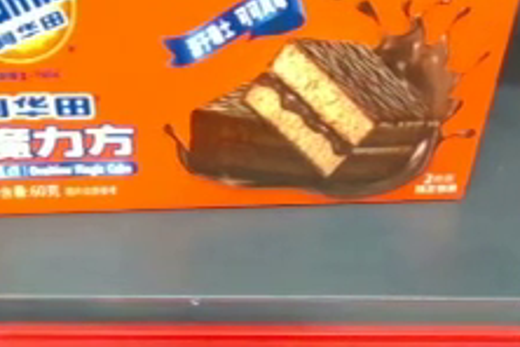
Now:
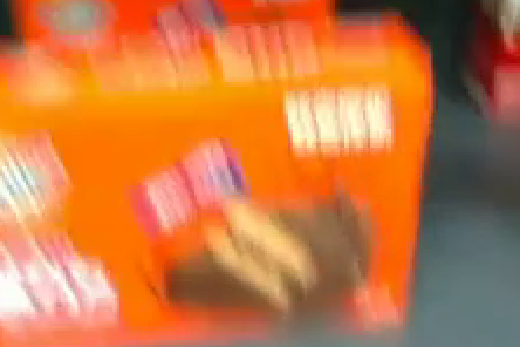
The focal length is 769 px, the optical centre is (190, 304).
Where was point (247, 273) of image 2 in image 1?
[288, 130]
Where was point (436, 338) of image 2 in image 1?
[502, 221]
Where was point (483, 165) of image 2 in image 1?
out of view
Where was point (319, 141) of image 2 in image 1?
out of view
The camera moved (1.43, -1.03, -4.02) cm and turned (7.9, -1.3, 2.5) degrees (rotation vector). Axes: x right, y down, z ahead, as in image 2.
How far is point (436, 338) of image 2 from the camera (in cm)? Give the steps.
Match in image 1: (502, 221)
Lens distortion: small
With the camera's turn undone = (502, 221) rotated by (-7.9, 1.3, -2.5) degrees = (519, 313)
Parallax in x = 519 - 436 = 83 px
Pixels from centre = 519 - 190 = 329 px
Depth = (focal length * move right - pixels from centre * move ahead) / parallax = (769 * 1.43 - 329 * (-4.02)) / 83 = (1099.67 - (-1322.58)) / 83 = 2422.25 / 83 = 29.2 cm
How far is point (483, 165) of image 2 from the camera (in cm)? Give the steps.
Match in image 1: out of view, so can't triangulate
Estimated depth ≈ 40.6 cm
